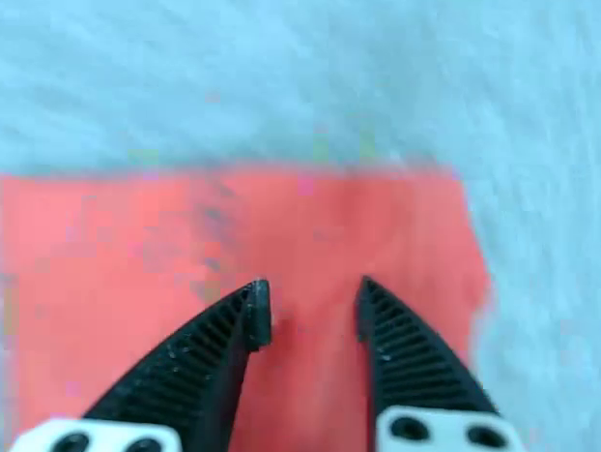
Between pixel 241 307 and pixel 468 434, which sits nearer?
pixel 468 434

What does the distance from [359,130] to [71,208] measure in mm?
115

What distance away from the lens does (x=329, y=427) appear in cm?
16.6

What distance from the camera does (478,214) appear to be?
0.196 meters

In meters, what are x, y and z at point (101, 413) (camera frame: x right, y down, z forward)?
(-0.036, 0.034, 0.080)

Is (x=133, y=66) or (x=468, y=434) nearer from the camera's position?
(x=468, y=434)

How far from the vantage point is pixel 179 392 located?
0.087 m

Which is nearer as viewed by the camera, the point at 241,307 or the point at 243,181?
the point at 241,307

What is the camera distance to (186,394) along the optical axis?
8.7cm

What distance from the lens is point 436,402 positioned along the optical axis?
0.278 ft

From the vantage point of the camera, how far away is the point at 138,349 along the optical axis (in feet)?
0.506

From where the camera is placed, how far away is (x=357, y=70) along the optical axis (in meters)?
0.186

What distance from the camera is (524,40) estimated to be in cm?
21.0

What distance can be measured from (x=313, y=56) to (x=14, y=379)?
0.162m

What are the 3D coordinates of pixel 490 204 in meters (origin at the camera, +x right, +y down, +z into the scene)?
(0.084, -0.009, 0.198)

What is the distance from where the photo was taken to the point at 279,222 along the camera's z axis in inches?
6.70

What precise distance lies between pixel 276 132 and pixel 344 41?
1.97 inches

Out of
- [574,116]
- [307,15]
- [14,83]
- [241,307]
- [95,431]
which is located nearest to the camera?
[95,431]

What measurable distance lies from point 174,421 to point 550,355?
7.13 inches

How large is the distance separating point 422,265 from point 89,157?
136 millimetres

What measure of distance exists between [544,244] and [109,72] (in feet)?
0.647

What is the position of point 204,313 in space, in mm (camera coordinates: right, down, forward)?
(-25, 23, 113)

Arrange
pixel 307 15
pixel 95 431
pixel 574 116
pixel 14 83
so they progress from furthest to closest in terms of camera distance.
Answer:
pixel 574 116 → pixel 307 15 → pixel 14 83 → pixel 95 431
